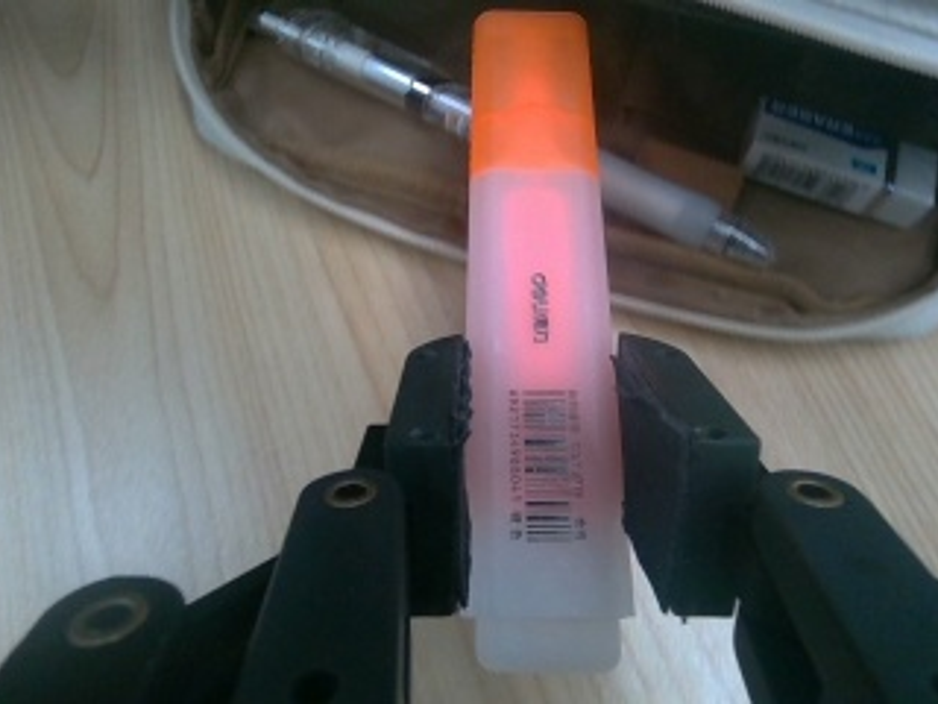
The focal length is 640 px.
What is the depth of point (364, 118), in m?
0.17
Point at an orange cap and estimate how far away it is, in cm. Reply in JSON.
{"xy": [532, 127], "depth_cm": 9.7}
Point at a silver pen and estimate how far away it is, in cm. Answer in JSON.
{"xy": [332, 45], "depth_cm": 17.1}
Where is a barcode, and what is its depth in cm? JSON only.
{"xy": [549, 520], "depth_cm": 7.6}
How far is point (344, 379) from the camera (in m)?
0.15
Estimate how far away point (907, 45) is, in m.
0.10
